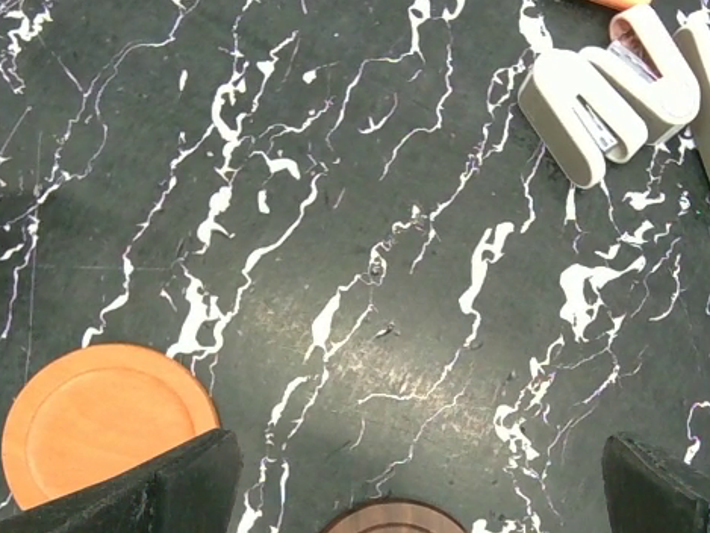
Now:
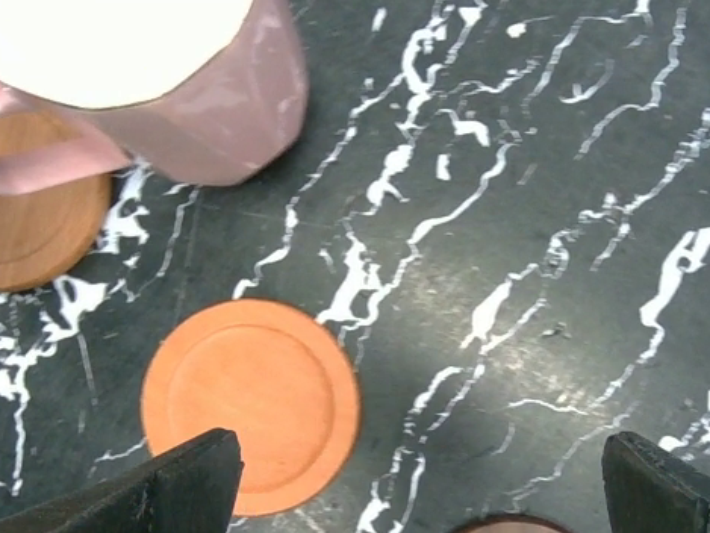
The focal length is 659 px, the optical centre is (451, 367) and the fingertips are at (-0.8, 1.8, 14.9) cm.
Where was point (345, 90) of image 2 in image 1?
[162, 144]
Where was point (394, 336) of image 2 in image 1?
[242, 358]
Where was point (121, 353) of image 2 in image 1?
out of view
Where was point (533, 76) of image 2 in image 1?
[330, 114]
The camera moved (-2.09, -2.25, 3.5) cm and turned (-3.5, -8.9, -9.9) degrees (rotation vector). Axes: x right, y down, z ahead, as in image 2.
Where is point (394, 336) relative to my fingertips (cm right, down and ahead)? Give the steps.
Same point in image 1: (242, 358)
Lens distortion: small
Corrected for the turn = (242, 358) rotated by (3.5, 8.9, 9.9) degrees = (357, 293)
Shift in y = 293 − 336 = -43 px
Pixels from centre = 293 − 367 = -74 px
Depth = (focal length × move down − pixels from centre × move ahead) ÷ shift = (659 × (-2.25) − (-74) × 3.5) ÷ (-43) = (-1482.75 − (-259)) ÷ (-43) = -1223.75 ÷ (-43) = 28.5 cm
Right of the camera = (x − centre x) × depth ÷ focal length = (394 − 451) × 28.5 ÷ 659 = -2.5 cm
Down from the camera = (y − centre y) × depth ÷ focal length = (336 − 367) × 28.5 ÷ 659 = -1.3 cm
Offset = (right, down, depth) − fingertips = (-2.5, -1.3, 28.5) − (-0.8, 1.8, 14.9) = (-1.7, -3.1, 13.6) cm
Between the fingers? no
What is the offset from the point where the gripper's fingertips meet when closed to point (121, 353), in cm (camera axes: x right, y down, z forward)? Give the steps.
Same point in image 1: out of view, so can't triangulate
Depth by eye ≈ 27.6 cm
Right of the camera = (x − centre x) × depth ÷ focal length = (121 − 451) × 27.6 ÷ 659 = -13.8 cm
Down from the camera = (y − centre y) × depth ÷ focal length = (353 − 367) × 27.6 ÷ 659 = -0.6 cm
Offset = (right, down, depth) − fingertips = (-13.8, -0.6, 27.6) − (-0.8, 1.8, 14.9) = (-13.0, -2.4, 12.7) cm
Between the fingers? no
